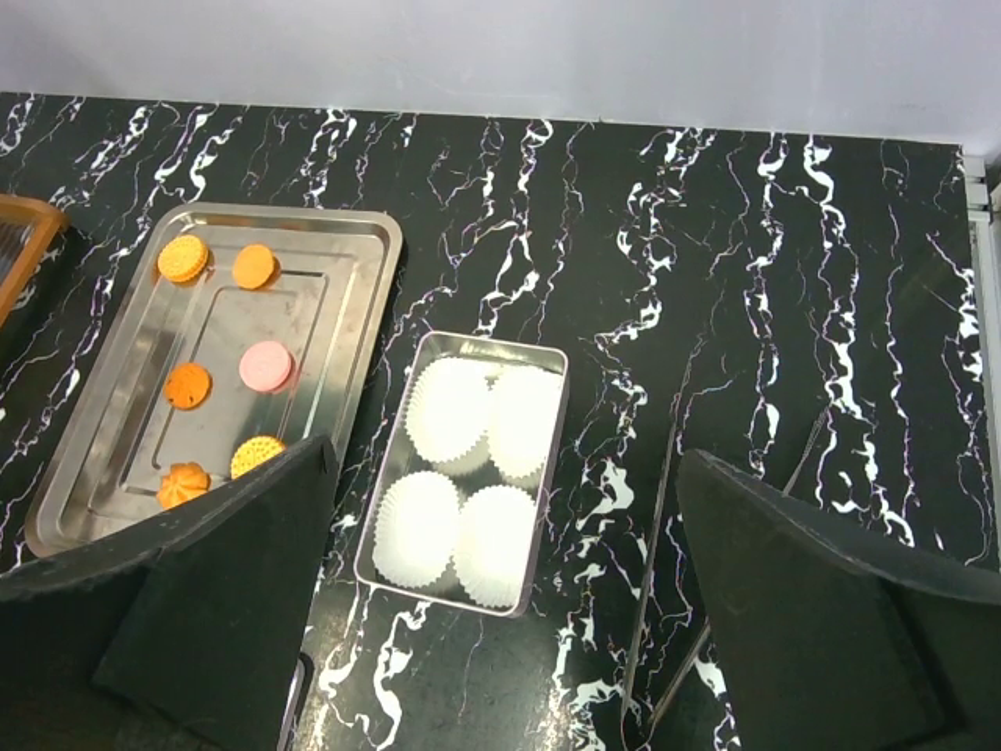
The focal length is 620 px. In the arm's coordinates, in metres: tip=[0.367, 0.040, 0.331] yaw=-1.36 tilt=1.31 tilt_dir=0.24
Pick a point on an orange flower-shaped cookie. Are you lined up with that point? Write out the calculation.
Orange flower-shaped cookie: pixel (185, 484)
Spot straight below the gripper: (560, 596)
Gap right in the picture ≈ -0.299 m
Gap up in the picture ≈ 0.090 m
Picture right, in the arm's axes = (cos(yaw), sin(yaw)) = (cos(-1.36), sin(-1.36)) = (0.209, -0.978)
Picture up, in the arm's axes = (-sin(yaw), cos(yaw)) = (0.978, 0.209)
Move = gap right * picture right + gap up * picture up = -0.299 * (0.209, -0.978) + 0.090 * (0.978, 0.209) = (0.026, 0.311) m
Target = tip + move = (0.367, 0.040) + (0.026, 0.311) = (0.393, 0.351) m
Length of the move = sqrt(0.026^2 + 0.311^2) = 0.312 m
Lined up (within 0.02 m)? 0.312 >= 0.02, so no
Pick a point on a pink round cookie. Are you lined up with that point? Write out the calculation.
Pink round cookie: pixel (266, 363)
Spot straight below the gripper: (560, 596)
Gap right in the picture ≈ -0.246 m
Gap up in the picture ≈ 0.196 m
Picture right, in the arm's axes = (cos(yaw), sin(yaw)) = (cos(-1.36), sin(-1.36)) = (0.209, -0.978)
Picture up, in the arm's axes = (-sin(yaw), cos(yaw)) = (0.978, 0.209)
Move = gap right * picture right + gap up * picture up = -0.246 * (0.209, -0.978) + 0.196 * (0.978, 0.209) = (0.140, 0.282) m
Target = tip + move = (0.367, 0.040) + (0.140, 0.282) = (0.507, 0.322) m
Length of the move = sqrt(0.140^2 + 0.282^2) = 0.315 m
Lined up (within 0.02 m)? 0.315 >= 0.02, so no
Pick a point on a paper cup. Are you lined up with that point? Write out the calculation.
Paper cup: pixel (418, 507)
Spot straight below the gripper: (560, 596)
Gap right in the picture ≈ -0.098 m
Gap up in the picture ≈ 0.060 m
Picture right, in the arm's axes = (cos(yaw), sin(yaw)) = (cos(-1.36), sin(-1.36)) = (0.209, -0.978)
Picture up, in the arm's axes = (-sin(yaw), cos(yaw)) = (0.978, 0.209)
Move = gap right * picture right + gap up * picture up = -0.098 * (0.209, -0.978) + 0.060 * (0.978, 0.209) = (0.038, 0.108) m
Target = tip + move = (0.367, 0.040) + (0.038, 0.108) = (0.405, 0.148) m
Length of the move = sqrt(0.038^2 + 0.108^2) = 0.114 m
Lined up (within 0.02 m)? 0.114 >= 0.02, so no
